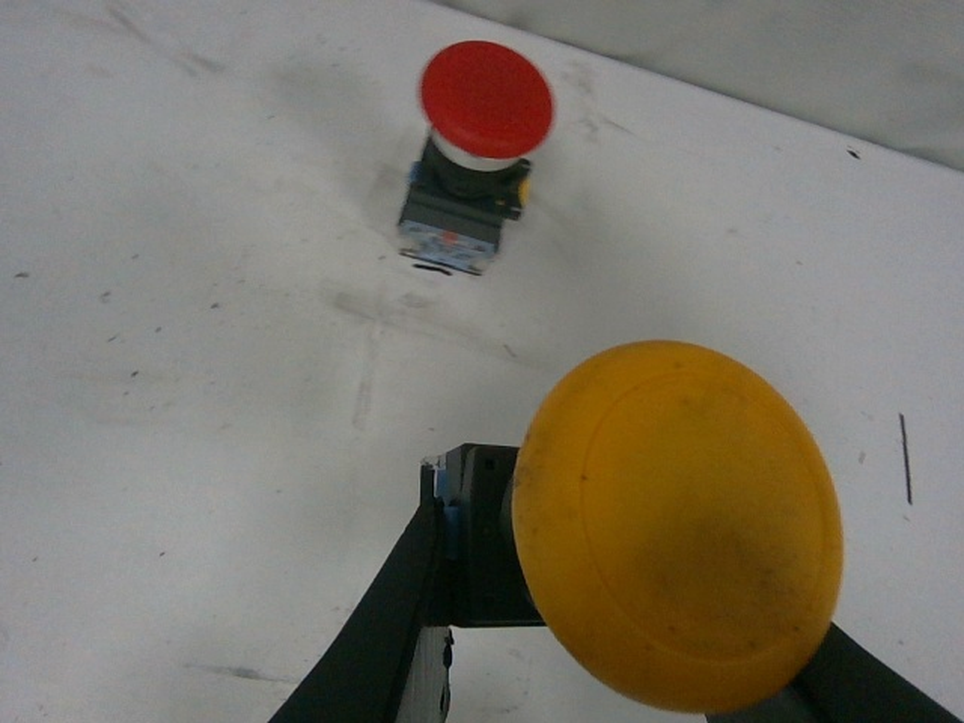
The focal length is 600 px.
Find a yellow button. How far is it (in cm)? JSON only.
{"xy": [678, 515], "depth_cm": 6.4}
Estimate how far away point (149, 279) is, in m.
0.204
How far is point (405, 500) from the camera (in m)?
0.199
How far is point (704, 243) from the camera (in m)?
0.258
